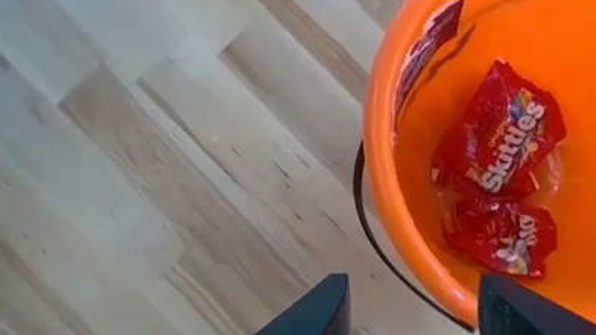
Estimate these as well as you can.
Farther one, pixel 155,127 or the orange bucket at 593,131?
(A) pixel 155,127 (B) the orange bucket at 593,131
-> A
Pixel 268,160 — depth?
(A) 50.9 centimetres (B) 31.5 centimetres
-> B
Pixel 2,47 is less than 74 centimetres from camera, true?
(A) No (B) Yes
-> B
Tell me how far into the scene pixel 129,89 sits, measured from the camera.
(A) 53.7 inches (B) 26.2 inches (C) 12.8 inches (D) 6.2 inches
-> C
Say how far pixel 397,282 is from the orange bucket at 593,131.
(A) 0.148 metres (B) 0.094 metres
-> A
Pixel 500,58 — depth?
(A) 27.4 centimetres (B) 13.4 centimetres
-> A
